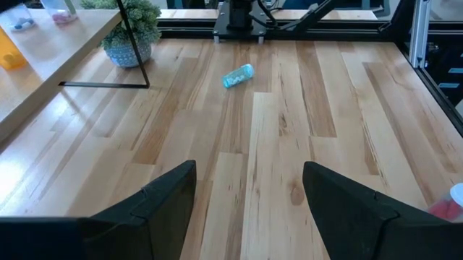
- Tallying items from right to left across the image, does the light blue bottle at [240, 75] get tallied before the orange bottle at [13, 61]?
- Yes
- If the two objects were actually the same size, which would look smaller in the image, the light blue bottle at [240, 75] or the orange bottle at [13, 61]?
- The light blue bottle
- Is this statement false or true: the orange bottle at [13, 61] is not to the right of the light blue bottle at [240, 75]?
- True
- Would it be incorrect to say the orange bottle at [13, 61] sits farther from the lens than the light blue bottle at [240, 75]?
- Yes
